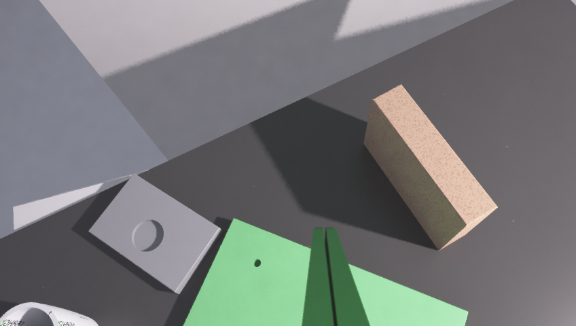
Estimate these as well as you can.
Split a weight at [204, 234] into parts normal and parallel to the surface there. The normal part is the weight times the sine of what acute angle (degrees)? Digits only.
90
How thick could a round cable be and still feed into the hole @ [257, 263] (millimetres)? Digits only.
6
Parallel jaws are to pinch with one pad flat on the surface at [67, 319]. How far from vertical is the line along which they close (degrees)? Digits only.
88
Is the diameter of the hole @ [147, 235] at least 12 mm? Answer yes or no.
yes
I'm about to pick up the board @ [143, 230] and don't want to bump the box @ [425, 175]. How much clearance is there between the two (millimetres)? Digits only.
138
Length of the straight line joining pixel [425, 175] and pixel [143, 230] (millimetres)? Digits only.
221
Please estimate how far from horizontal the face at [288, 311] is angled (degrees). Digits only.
0
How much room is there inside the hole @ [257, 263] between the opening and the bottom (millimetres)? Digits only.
7
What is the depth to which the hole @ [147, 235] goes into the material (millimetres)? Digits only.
4
